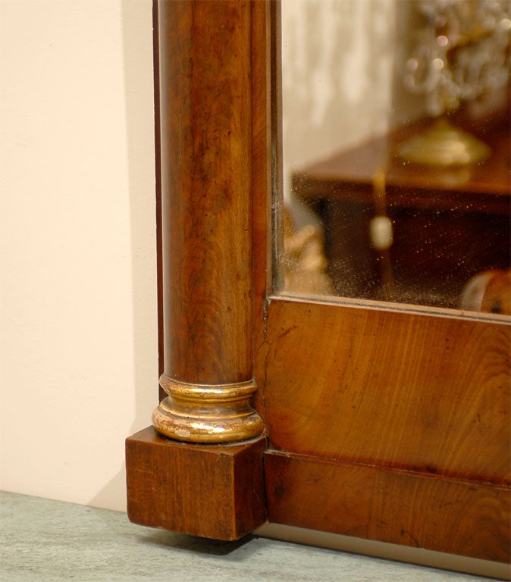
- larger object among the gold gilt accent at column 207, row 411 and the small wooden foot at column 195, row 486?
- The small wooden foot, by longest dimension.
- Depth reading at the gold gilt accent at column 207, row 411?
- 1.042 m from the camera.
